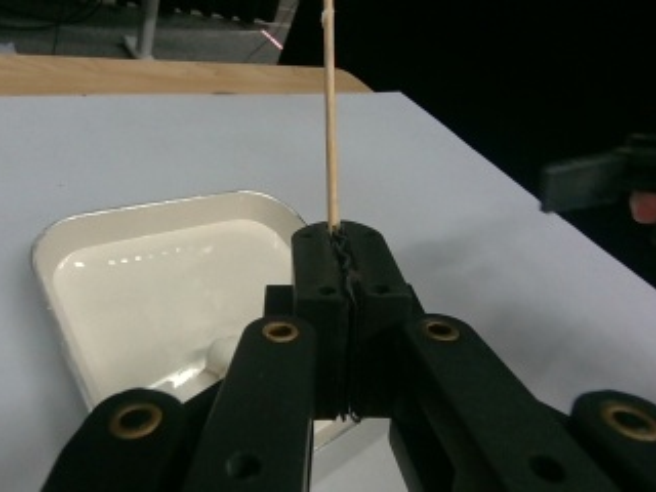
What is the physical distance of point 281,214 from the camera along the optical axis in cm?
28.5

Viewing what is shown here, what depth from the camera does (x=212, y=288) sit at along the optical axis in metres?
0.24

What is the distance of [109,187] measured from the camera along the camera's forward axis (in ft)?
0.85

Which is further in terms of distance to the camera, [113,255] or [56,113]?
[56,113]

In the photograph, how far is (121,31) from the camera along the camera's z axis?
171.5 centimetres

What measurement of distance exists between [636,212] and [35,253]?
288 mm

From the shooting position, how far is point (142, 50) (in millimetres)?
1601

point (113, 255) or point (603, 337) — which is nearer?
point (113, 255)

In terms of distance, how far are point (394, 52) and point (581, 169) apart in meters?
0.85

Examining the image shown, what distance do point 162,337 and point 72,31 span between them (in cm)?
182.1

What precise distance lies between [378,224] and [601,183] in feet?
0.50

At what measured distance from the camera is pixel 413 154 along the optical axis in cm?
46.9

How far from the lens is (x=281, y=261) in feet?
0.89

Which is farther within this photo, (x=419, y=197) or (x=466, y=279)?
(x=419, y=197)

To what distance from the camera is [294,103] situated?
44.3cm

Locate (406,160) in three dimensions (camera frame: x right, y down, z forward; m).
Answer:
(0.078, -0.085, 0.455)

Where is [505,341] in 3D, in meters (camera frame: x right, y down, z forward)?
(0.119, 0.064, 0.311)
